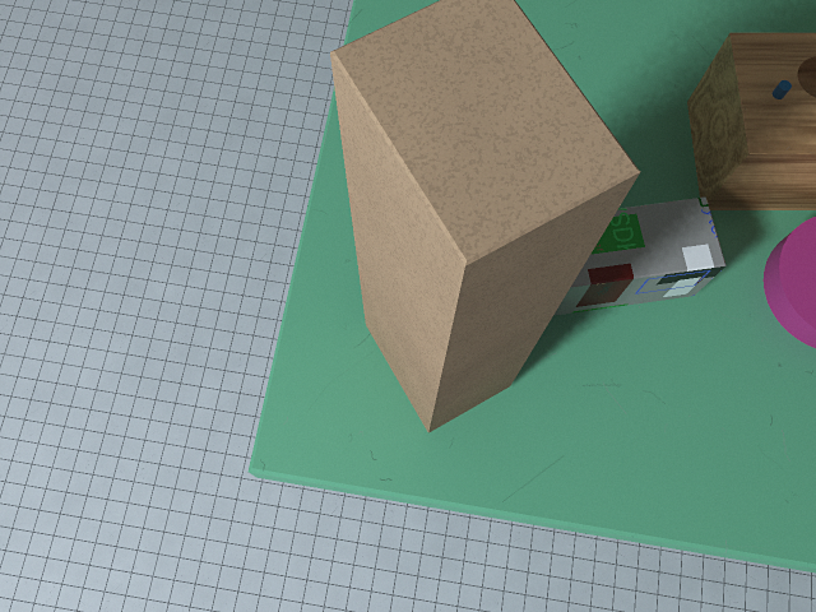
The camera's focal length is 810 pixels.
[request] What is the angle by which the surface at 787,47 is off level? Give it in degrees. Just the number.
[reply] 0
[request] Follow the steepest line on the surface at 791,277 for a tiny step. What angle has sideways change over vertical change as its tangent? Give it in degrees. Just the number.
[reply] 90
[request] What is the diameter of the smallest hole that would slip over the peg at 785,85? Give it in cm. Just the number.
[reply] 0.6
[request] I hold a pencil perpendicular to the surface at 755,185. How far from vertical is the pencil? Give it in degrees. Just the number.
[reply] 90
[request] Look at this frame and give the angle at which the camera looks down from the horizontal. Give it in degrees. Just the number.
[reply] 72
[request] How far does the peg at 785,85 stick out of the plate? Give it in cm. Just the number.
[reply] 0.8
